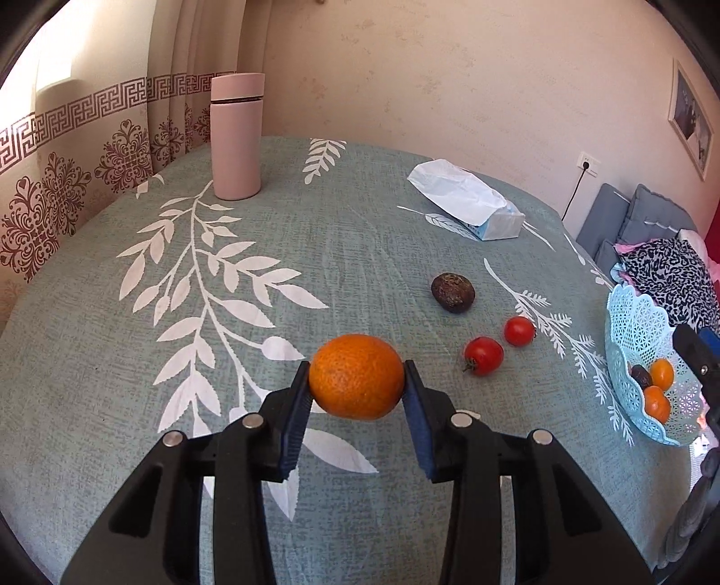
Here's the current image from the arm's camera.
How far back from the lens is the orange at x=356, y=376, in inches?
3.8 inches
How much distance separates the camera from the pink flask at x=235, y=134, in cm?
25.6 centimeters
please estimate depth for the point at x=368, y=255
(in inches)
10.3 inches
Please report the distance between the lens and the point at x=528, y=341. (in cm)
19.9 centimeters
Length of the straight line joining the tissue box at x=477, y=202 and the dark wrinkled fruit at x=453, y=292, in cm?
15.8 centimeters
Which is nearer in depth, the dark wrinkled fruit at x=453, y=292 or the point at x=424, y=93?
the dark wrinkled fruit at x=453, y=292
